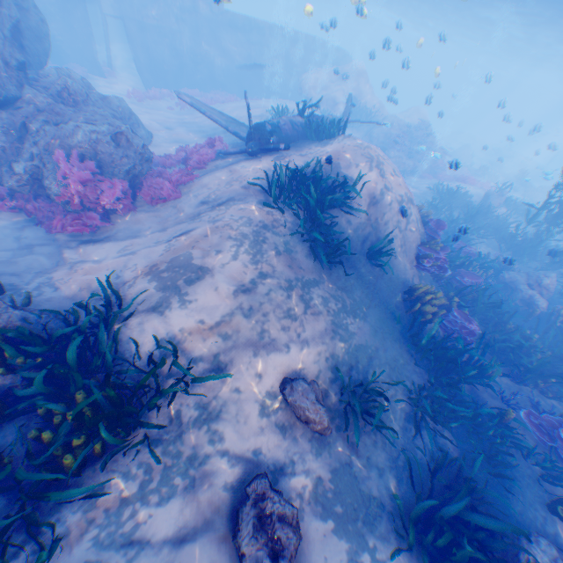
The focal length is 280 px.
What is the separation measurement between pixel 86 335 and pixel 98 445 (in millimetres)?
2104

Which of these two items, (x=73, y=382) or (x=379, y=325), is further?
(x=379, y=325)

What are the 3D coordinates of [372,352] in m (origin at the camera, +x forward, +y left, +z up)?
(7.03, -2.27, -1.77)

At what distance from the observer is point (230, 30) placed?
25203 mm

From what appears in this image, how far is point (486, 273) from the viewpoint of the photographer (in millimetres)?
12344

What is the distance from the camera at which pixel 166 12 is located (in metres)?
22.3

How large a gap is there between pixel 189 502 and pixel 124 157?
957 cm

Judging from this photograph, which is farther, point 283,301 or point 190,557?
point 283,301

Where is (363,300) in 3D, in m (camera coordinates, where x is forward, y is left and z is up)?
(7.89, -2.30, -0.53)

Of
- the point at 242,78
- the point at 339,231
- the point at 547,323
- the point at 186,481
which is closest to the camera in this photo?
the point at 186,481

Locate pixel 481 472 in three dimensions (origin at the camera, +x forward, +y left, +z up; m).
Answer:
(6.08, -4.32, -4.13)

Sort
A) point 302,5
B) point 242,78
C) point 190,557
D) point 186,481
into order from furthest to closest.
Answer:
point 302,5, point 242,78, point 186,481, point 190,557

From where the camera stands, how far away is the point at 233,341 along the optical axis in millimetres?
5473

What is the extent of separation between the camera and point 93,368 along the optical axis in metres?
4.80

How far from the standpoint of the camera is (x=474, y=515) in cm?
473

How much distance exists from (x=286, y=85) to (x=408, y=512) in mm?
34162

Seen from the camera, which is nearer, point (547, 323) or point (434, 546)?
point (434, 546)

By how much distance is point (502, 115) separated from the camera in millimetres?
17375

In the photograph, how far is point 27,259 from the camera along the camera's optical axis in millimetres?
7098

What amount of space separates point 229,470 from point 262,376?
1595mm

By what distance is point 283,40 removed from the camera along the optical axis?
2741 cm

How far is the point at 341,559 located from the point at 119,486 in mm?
3539

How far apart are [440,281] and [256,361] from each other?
27.5 ft
